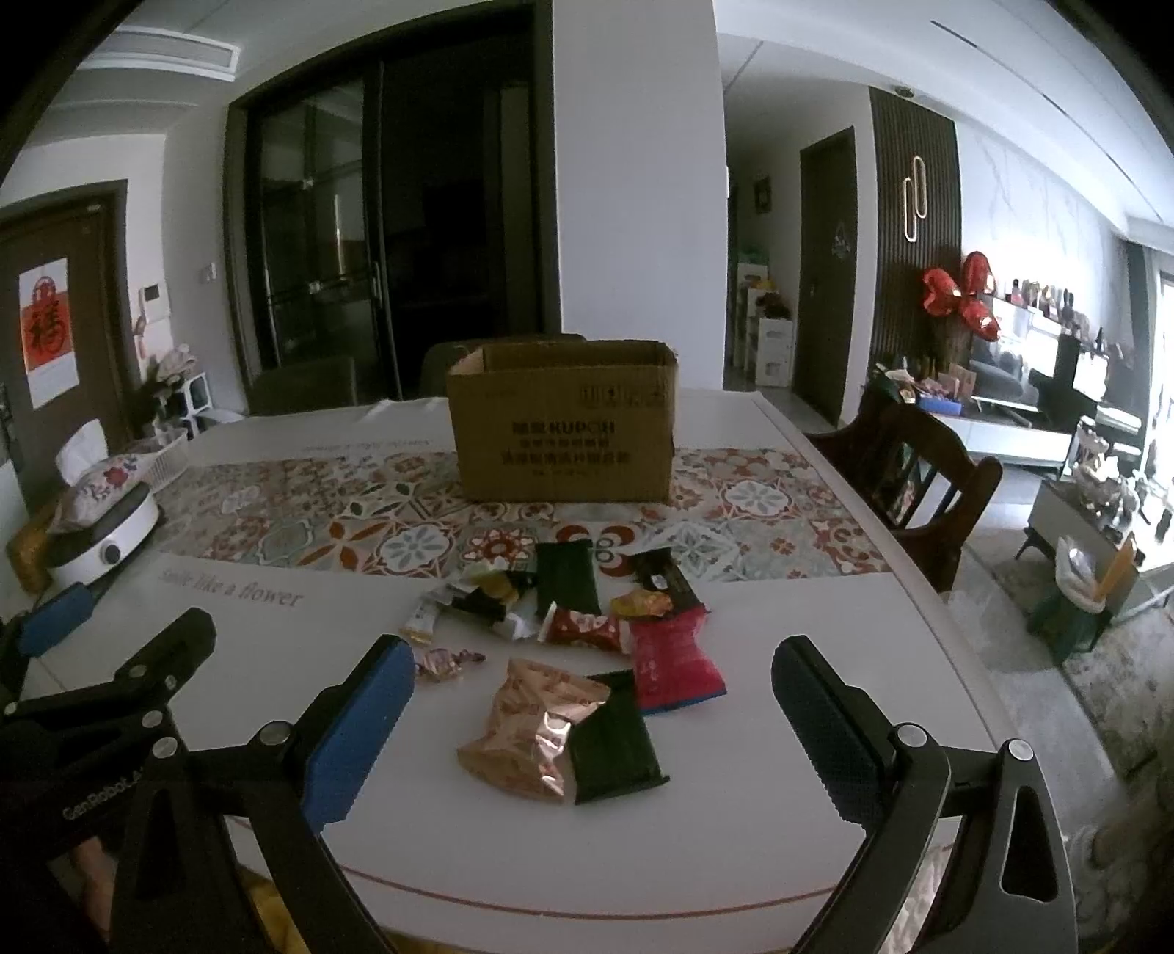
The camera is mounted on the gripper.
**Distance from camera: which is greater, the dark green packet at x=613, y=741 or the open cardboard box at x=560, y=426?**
the open cardboard box

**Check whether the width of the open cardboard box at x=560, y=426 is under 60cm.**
yep

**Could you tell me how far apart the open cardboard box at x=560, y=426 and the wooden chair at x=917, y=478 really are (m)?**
0.575m

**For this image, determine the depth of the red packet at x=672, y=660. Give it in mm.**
271mm

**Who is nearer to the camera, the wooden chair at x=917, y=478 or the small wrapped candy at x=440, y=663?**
the small wrapped candy

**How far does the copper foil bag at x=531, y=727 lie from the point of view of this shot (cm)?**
21.6cm

